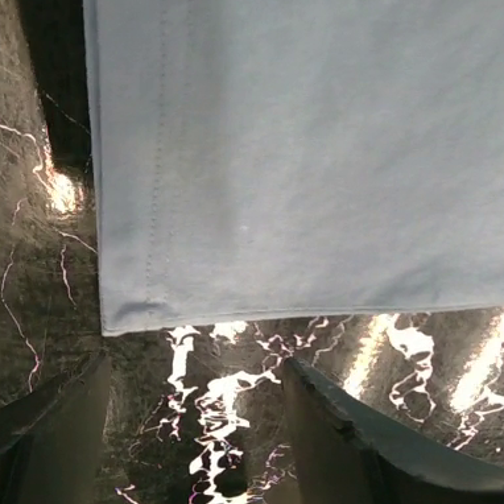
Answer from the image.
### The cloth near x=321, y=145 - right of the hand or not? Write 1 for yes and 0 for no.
1

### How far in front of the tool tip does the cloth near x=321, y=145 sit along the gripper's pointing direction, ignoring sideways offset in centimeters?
5.7 cm

